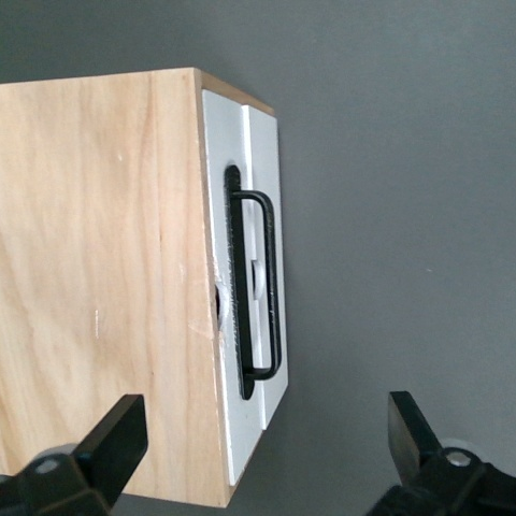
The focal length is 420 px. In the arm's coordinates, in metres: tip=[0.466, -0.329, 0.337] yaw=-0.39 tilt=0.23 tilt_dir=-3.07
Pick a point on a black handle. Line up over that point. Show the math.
Black handle: at (273, 285)
Where the gripper would land: (345, 260)
Error right in the picture ≈ -0.049 m
Error up in the picture ≈ 0.005 m, after correcting for the viewing angle (in raw pixels, the point is below the landing spot)
Picture right, in the arm's axes = (cos(yaw), sin(yaw)) = (cos(-0.39), sin(-0.39)) = (0.925, -0.380)
Picture up, in the arm's axes = (-sin(yaw), cos(yaw)) = (0.380, 0.925)
Move = error right × picture right + error up × picture up = -0.049 × (0.925, -0.380) + 0.005 × (0.380, 0.925) = (-0.043, 0.023) m
New position = tip + move = (0.466, -0.329) + (-0.043, 0.023) = (0.423, -0.306) m
Length of the move = √((-0.043)² + 0.023²) = 0.049 m
Already lined up (within 0.02 m)? 0.049 ≥ 0.02, so no
